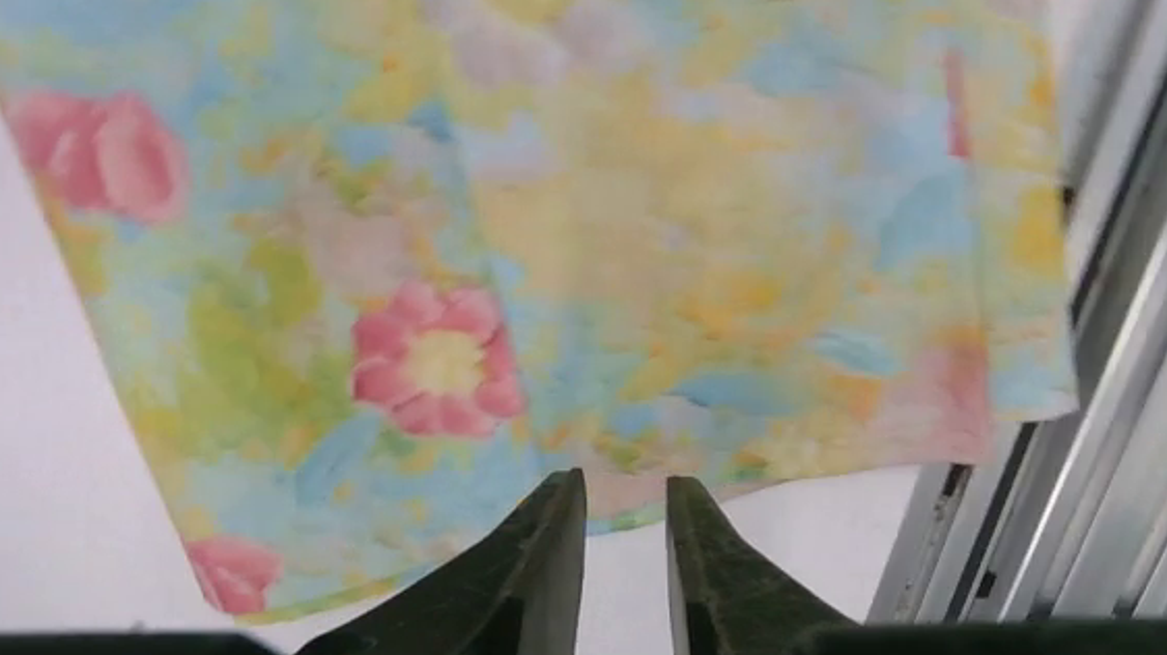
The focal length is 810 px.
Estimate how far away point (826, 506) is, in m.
0.25
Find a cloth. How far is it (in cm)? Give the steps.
Position in the image: (448, 195)
Endpoints: (65, 254), (1060, 254)
Apparent size = 1060 - 65 = 995 px
Real size ~ 25.7 cm
Depth = focal length * real size / apparent size = 810 * 25.7 / 995 = 20.9 cm
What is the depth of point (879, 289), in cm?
22.1
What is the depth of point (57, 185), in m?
0.19
